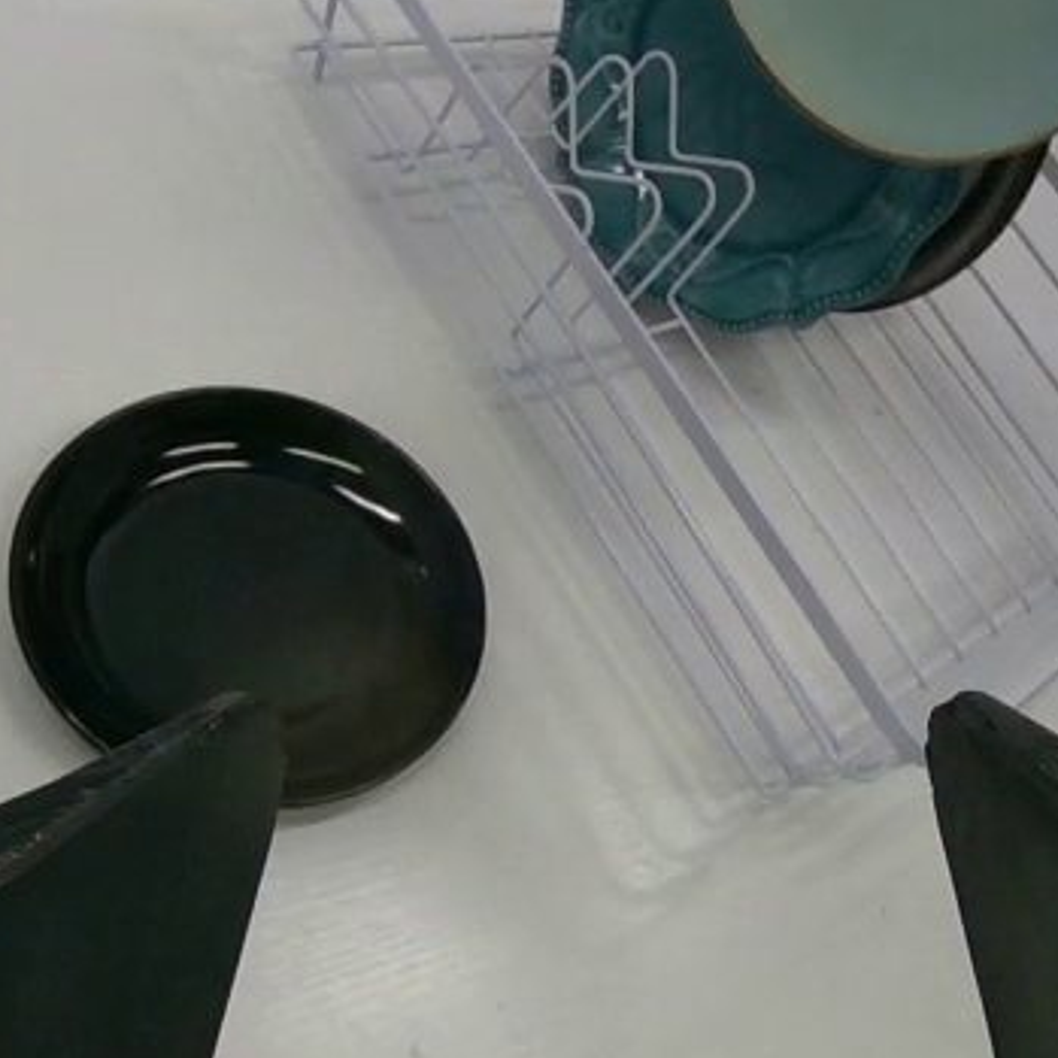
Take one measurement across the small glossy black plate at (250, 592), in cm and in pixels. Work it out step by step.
Real span ~ 15.0 cm
Edge pixels: (22, 514), (481, 662)
Apparent span = sqrt((481 - 22)**2 + (662 - 514)**2) = 482 px
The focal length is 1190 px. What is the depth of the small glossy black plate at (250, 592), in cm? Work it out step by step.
Depth = focal length * real span / apparent span = 1190 * 15.0 / 482 = 37.0 cm
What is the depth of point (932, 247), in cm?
46.3
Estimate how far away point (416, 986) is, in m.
0.365
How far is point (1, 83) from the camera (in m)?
0.438
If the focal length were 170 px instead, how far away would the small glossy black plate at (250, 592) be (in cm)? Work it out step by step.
Depth = focal length * real span / apparent span = 170 * 15.0 / 482 = 5.3 cm
